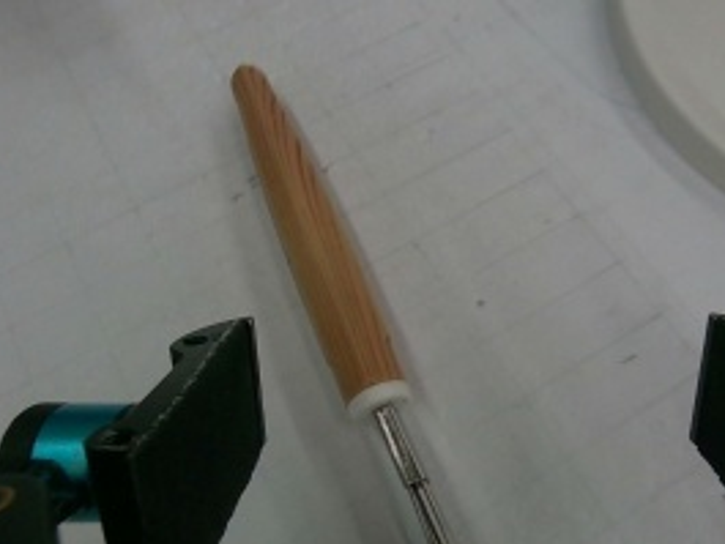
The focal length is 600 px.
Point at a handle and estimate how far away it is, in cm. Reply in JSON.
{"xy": [348, 326], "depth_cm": 14.9}
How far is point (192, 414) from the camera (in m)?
0.079
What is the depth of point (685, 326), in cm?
16.9
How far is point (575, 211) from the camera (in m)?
0.185
